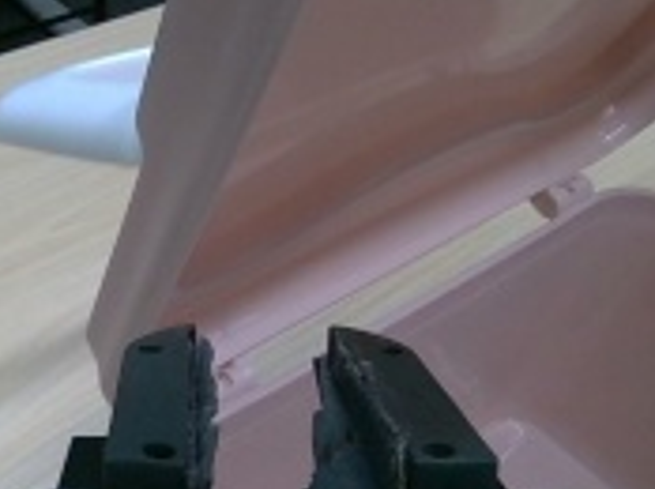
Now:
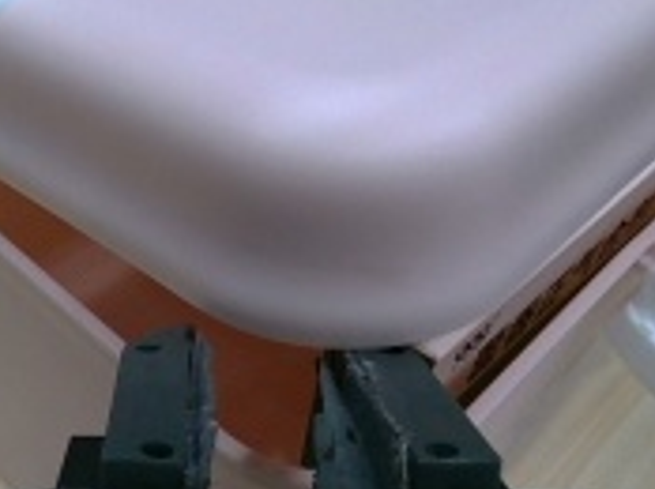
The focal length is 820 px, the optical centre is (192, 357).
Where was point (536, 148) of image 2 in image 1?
out of view
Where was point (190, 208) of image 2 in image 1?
out of view
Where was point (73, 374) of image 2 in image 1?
out of view
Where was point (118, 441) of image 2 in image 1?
on the gripper
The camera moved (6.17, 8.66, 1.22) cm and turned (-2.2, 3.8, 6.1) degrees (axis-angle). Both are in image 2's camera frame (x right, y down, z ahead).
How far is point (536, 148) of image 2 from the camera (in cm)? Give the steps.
Same point in image 1: out of view, so can't triangulate
Estimated depth ≈ 9.2 cm
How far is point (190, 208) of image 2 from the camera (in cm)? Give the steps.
Same point in image 1: out of view, so can't triangulate
Estimated depth ≈ 9.4 cm
